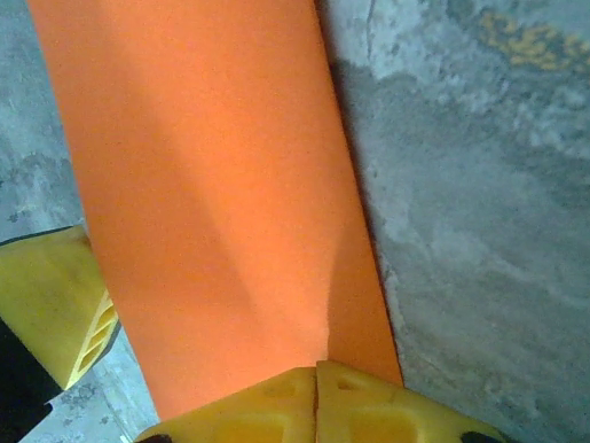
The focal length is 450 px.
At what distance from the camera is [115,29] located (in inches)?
3.78

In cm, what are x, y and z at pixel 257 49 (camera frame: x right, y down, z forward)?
(-0.6, -2.7, 6.9)

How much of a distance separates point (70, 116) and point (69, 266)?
0.158 ft

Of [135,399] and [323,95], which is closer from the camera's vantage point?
[323,95]

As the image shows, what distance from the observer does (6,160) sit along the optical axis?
545 mm

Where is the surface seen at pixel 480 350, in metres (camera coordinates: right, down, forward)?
(0.025, 0.018, 0.060)

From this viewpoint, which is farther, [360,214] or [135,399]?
[135,399]

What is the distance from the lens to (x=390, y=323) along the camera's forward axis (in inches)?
2.89

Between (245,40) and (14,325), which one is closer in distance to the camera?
(245,40)

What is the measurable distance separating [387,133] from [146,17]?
0.186 feet

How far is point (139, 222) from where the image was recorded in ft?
0.400

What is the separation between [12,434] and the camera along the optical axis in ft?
0.545

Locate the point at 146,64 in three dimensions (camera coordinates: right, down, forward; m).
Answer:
(-0.031, -0.032, 0.092)

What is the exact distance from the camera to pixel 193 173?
0.095 metres

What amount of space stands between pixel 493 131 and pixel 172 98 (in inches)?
2.55

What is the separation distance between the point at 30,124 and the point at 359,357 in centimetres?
30.0

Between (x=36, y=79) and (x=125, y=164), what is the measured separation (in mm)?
152

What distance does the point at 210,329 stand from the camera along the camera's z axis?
0.119 m

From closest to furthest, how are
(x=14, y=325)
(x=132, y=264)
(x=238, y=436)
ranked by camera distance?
1. (x=238, y=436)
2. (x=132, y=264)
3. (x=14, y=325)

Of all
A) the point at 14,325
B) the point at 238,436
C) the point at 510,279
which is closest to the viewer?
the point at 510,279

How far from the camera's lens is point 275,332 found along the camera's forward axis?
97 mm

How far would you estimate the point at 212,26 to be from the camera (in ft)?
0.243

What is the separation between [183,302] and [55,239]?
0.198ft
